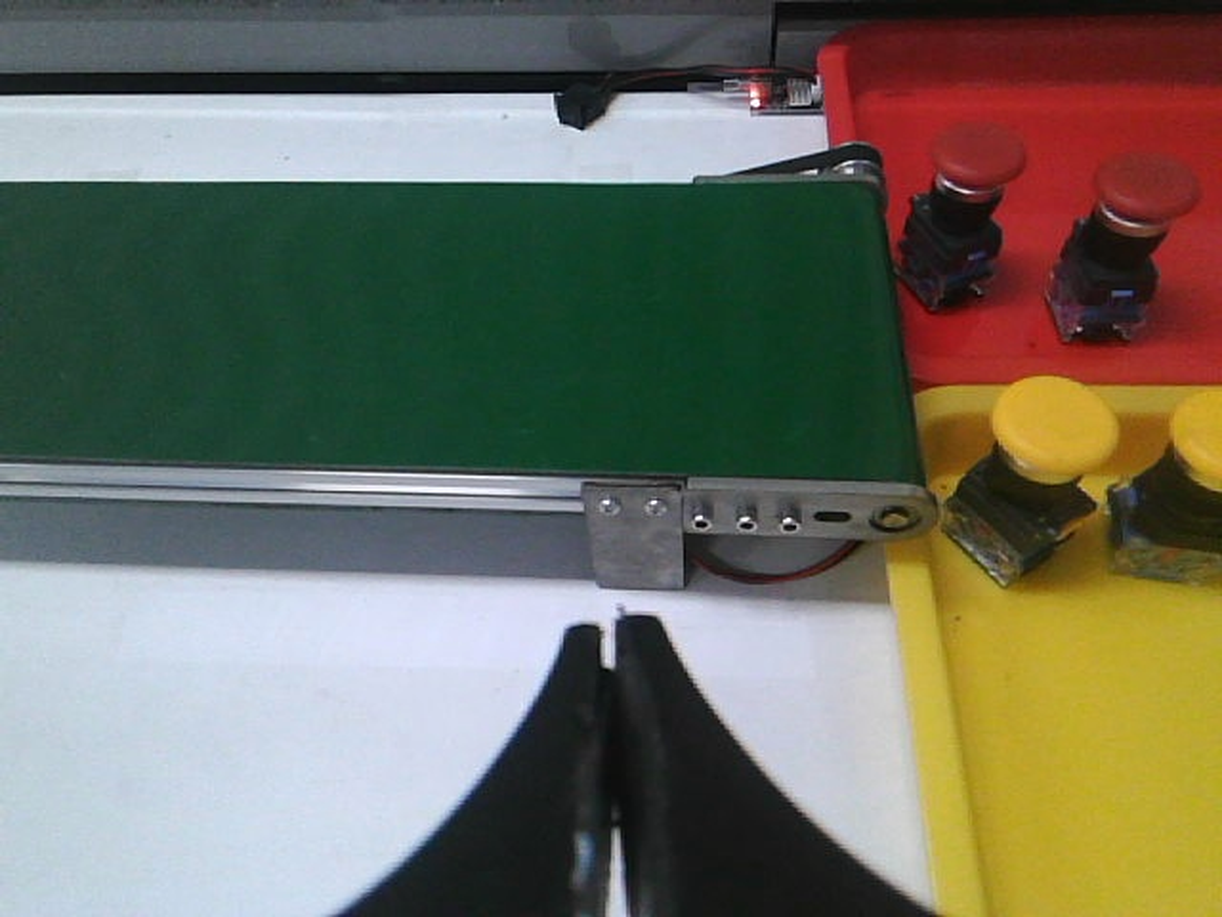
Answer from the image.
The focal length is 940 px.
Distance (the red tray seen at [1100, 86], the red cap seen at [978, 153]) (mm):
198
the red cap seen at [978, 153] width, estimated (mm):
35
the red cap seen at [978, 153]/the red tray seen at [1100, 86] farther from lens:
red tray
